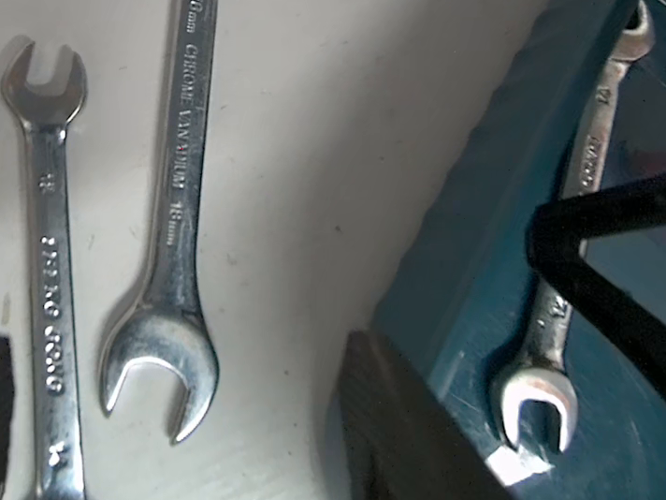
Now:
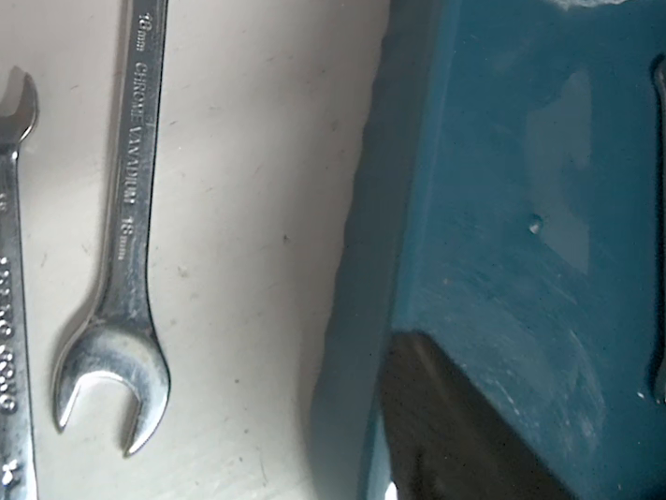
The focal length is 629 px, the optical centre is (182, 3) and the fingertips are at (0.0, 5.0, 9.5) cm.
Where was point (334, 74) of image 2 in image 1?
[390, 61]
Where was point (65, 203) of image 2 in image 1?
[114, 185]
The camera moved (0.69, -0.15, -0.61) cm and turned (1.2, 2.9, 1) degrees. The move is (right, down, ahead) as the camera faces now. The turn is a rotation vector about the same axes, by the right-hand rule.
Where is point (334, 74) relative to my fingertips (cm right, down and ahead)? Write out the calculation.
Match in image 1: (390, 61)
Lens distortion: small
Without the rotation = (390, 61) rotated by (-1.2, -2.9, -1) degrees = (357, 70)
Parallax in x = 357 − 334 = 23 px
Pixels from centre = 357 − 182 = 175 px
Depth = (focal length × move right − pixels from centre × move ahead) ÷ parallax = (629 × 0.69 − 175 × (-0.61)) ÷ 23 = (434.01 − (-106.75)) ÷ 23 = 540.76 ÷ 23 = 23.5 cm
Right of the camera ≈ 5.7 cm
Down from the camera ≈ 2.5 cm
Offset = (right, down, depth) − fingertips = (5.7, 2.5, 23.5) − (0.0, 5.0, 9.5) = (5.7, -2.5, 14.0) cm
Between the fingers? no
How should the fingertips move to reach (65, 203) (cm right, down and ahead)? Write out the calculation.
Match in image 1: (114, 185)
Lens distortion: small
Without the rotation = (114, 185) rotated by (-1.2, -2.9, -1) degrees = (84, 202)
Parallax in x = 84 − 65 = 19 px
Pixels from centre = 84 − 182 = -98 px
Depth = (focal length × move right − pixels from centre × move ahead) ÷ parallax = (629 × 0.69 − (-98) × (-0.61)) ÷ 19 = (434.01 − 59.78) ÷ 19 = 374.23 ÷ 19 = 19.7 cm
Right of the camera ≈ -3.7 cm
Down from the camera ≈ 5.9 cm
Offset = (right, down, depth) − fingertips = (-3.7, 5.9, 19.7) − (0.0, 5.0, 9.5) = (-3.7, 0.9, 10.2) cm
Between the fingers? no
